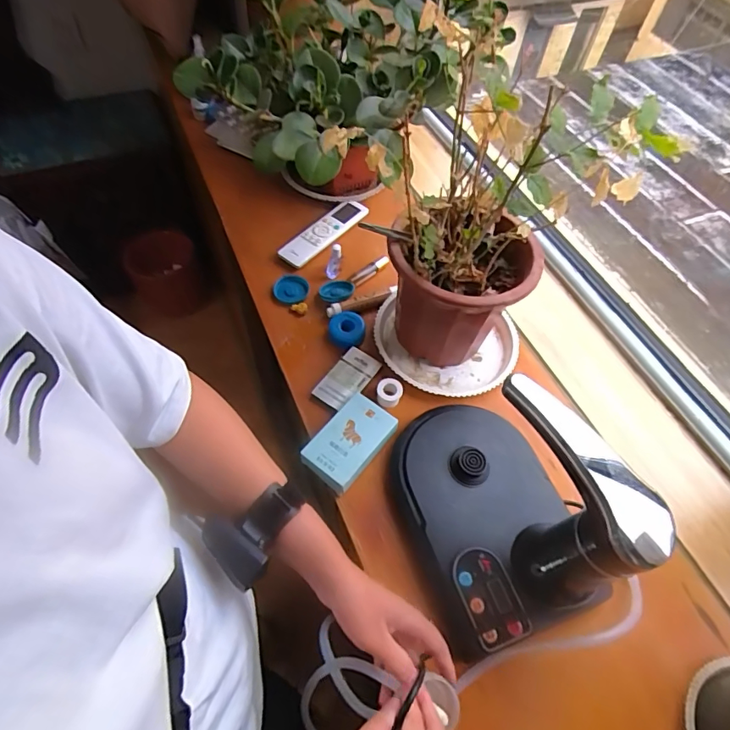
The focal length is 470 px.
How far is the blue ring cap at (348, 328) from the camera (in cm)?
71.7
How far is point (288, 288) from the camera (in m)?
0.76
